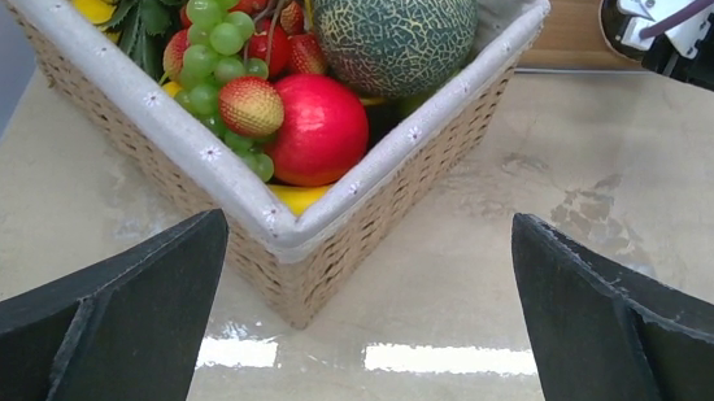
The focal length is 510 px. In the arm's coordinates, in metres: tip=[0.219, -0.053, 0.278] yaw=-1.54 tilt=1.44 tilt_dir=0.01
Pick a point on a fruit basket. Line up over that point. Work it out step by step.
Fruit basket: at (299, 256)
Spot straight below the gripper: (344, 380)
Error right in the picture ≈ -0.028 m
Error up in the picture ≈ 0.035 m
Picture right, in the arm's axes = (cos(yaw), sin(yaw)) = (cos(-1.54), sin(-1.54)) = (0.031, -1.000)
Picture up, in the arm's axes = (-sin(yaw), cos(yaw)) = (1.000, 0.031)
Move = error right × picture right + error up × picture up = -0.028 × (0.031, -1.000) + 0.035 × (1.000, 0.031) = (0.034, 0.029) m
Goal = tip + move = (0.219, -0.053) + (0.034, 0.029) = (0.253, -0.024) m
Length of the move = √(0.034² + 0.029²) = 0.045 m
Lined up before moving (within 0.02 m)? 0.045 ≥ 0.02, so no
